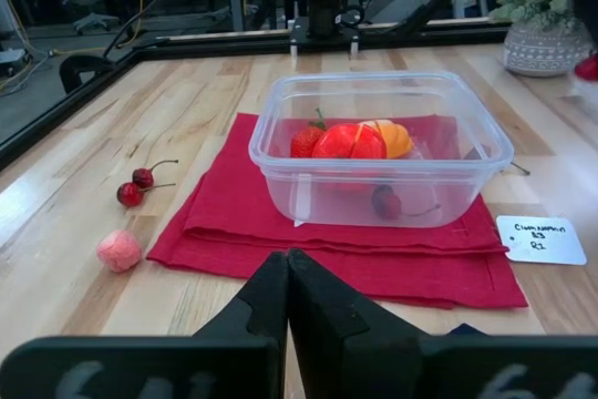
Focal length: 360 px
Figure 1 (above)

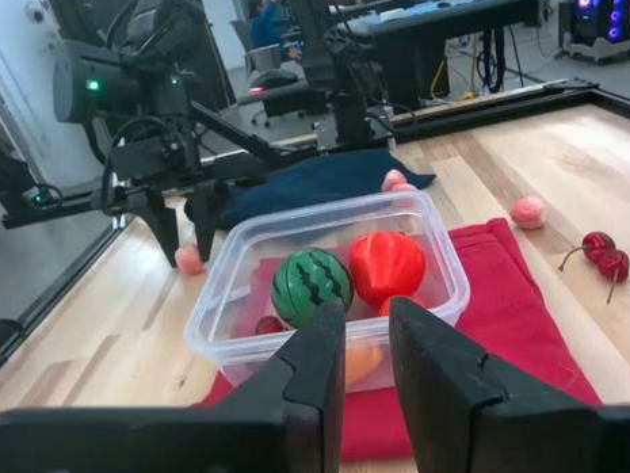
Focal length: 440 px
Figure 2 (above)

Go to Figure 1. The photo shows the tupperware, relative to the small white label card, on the left.
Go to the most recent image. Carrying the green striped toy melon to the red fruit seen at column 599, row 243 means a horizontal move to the right in the frame.
